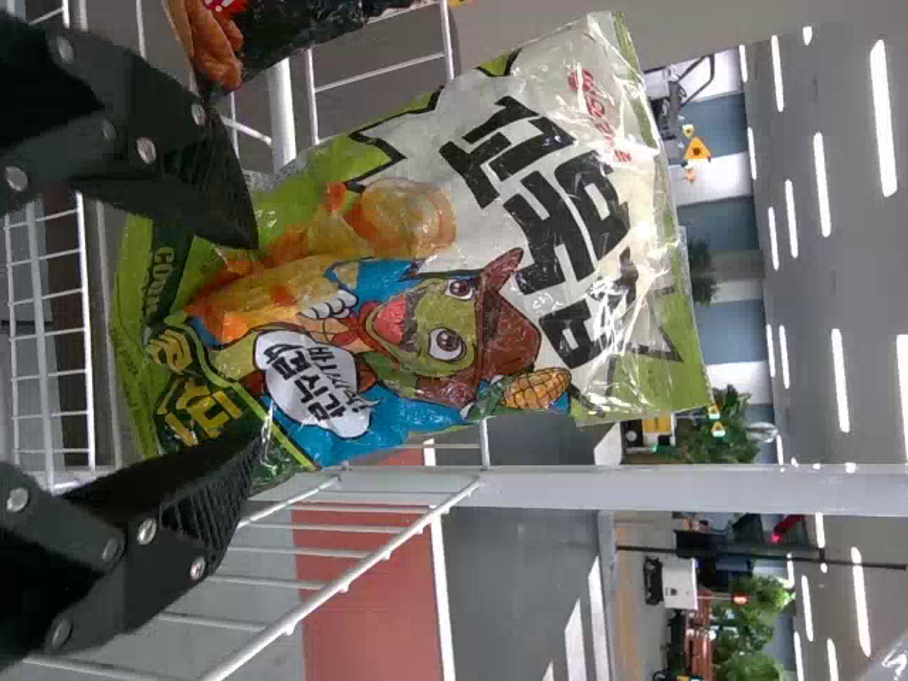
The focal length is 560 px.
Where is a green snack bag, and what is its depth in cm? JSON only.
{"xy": [467, 257], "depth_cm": 19.6}
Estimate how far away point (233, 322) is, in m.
0.184
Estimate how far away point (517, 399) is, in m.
0.219
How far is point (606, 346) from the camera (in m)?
0.235
